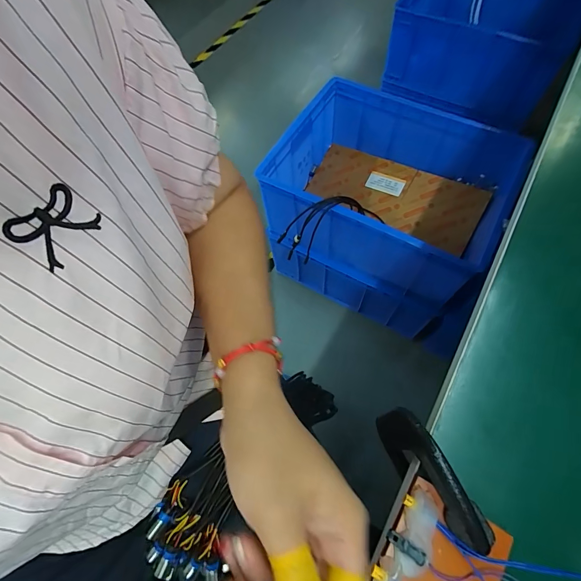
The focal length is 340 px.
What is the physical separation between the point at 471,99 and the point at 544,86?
21.1 cm

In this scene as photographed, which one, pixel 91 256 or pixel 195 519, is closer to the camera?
pixel 91 256

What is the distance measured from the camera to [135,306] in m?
0.200

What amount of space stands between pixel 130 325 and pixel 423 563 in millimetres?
246

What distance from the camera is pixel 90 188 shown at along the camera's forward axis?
167 mm

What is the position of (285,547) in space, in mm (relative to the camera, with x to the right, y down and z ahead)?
(-3, 125, 167)

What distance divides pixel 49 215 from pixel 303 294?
3.304 feet

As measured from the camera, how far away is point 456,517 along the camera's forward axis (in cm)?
23.9

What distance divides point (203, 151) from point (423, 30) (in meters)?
1.232

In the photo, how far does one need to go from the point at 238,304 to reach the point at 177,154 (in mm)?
126

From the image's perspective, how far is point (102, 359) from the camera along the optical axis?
191 millimetres

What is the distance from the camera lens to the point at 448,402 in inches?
11.48

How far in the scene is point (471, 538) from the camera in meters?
0.234

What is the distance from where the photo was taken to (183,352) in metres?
0.334

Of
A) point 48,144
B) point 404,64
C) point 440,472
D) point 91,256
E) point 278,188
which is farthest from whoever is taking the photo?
point 404,64

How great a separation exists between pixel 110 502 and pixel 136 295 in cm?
22.3

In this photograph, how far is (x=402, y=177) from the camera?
37.11 inches

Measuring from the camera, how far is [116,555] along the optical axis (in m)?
0.402

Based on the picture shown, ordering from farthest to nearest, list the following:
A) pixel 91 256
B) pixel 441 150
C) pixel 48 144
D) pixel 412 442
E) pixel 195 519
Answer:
pixel 441 150
pixel 195 519
pixel 412 442
pixel 91 256
pixel 48 144

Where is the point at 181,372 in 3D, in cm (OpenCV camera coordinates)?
(-10.2, 7.7, 31.9)

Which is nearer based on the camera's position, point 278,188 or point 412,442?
point 412,442

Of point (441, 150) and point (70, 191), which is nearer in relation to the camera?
point (70, 191)

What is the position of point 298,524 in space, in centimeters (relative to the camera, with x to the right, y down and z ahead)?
(0.4, 11.8, 17.2)
